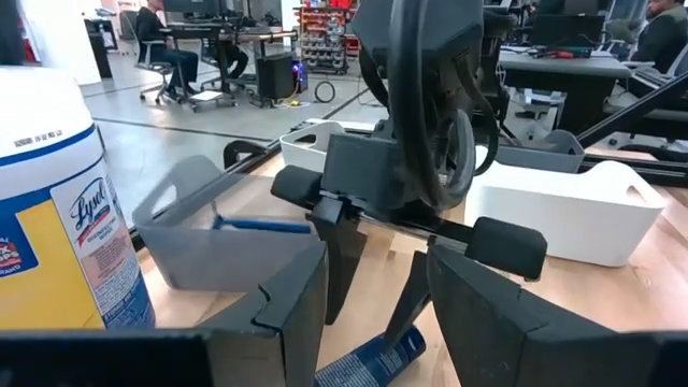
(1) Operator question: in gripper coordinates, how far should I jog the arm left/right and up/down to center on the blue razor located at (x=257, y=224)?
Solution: 98 millimetres left; 85 millimetres down
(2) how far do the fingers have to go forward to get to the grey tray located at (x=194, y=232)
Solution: approx. 187 millimetres
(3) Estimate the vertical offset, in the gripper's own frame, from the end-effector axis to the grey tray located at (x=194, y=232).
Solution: 82 millimetres down
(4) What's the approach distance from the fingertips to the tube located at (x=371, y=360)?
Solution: approx. 101 millimetres
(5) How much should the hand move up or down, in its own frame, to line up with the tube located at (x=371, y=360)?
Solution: 143 millimetres down
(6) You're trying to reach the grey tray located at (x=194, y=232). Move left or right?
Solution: left
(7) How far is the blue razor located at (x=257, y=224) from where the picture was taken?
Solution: approx. 339 millimetres
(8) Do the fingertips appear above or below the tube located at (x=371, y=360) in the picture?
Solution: above
